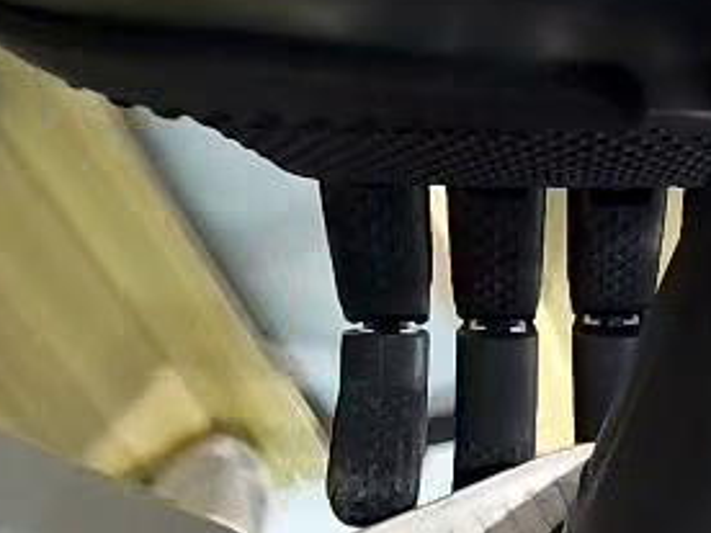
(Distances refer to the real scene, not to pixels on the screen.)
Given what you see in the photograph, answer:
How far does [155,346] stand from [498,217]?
1.814 ft

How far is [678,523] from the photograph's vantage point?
6.0 cm

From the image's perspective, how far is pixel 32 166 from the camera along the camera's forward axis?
24.23 inches

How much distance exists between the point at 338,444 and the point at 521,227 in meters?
0.057

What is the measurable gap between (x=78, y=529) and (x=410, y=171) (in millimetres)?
52

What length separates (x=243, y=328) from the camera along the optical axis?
2.221 feet

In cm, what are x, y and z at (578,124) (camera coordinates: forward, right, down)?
(6.0, 1.7, -1.1)

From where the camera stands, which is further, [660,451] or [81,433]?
[81,433]

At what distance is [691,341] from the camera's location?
5.7 cm

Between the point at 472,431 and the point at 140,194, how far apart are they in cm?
53.5

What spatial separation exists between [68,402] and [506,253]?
49.6 cm

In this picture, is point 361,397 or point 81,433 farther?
point 81,433

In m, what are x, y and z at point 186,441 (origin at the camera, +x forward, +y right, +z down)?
(0.663, -0.126, 0.139)

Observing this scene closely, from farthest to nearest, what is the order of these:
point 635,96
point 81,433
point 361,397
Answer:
point 81,433 → point 361,397 → point 635,96

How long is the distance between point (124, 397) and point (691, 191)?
596mm

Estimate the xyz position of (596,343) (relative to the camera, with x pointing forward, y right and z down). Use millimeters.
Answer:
(148, 47, 15)

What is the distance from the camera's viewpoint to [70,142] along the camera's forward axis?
64.3 cm

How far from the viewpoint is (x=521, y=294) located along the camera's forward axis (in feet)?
0.507

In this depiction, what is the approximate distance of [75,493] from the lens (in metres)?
0.099

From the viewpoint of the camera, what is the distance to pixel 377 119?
66 mm

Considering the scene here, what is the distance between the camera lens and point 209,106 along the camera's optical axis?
0.069m

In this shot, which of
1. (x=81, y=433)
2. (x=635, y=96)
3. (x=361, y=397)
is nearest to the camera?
(x=635, y=96)

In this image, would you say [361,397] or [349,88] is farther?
[361,397]
